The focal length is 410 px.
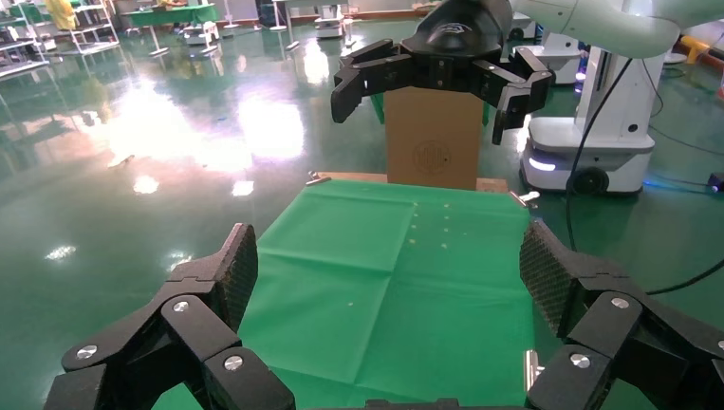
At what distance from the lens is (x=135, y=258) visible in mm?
2042

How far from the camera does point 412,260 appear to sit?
827 millimetres

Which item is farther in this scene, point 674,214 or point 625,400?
point 674,214

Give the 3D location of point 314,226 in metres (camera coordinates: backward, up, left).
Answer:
(-0.940, -0.049, 0.108)

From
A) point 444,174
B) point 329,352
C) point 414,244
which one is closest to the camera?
point 329,352

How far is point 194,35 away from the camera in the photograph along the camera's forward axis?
18.719 ft

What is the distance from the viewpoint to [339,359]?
0.64 meters

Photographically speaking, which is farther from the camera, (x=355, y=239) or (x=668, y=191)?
(x=668, y=191)

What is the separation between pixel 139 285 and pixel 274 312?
4.819 feet

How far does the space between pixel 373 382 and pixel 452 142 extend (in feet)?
4.04

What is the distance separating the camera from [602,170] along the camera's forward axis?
6.883ft

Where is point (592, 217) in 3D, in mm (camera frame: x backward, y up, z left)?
(-2009, -63, -1127)

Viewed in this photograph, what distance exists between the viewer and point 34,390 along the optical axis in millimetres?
1445

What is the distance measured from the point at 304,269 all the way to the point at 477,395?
1.293 ft

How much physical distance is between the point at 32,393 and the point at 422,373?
1562 millimetres

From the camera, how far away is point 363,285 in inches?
30.46

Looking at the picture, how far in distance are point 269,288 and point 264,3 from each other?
6.04 metres

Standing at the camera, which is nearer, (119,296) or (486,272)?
(486,272)

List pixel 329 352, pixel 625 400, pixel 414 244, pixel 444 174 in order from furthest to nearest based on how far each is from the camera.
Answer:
1. pixel 444 174
2. pixel 625 400
3. pixel 414 244
4. pixel 329 352

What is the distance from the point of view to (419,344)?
2.154 feet

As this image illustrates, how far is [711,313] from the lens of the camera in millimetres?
1472

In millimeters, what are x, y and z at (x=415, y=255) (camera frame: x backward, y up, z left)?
(-841, -104, -108)

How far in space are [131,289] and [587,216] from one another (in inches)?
86.18
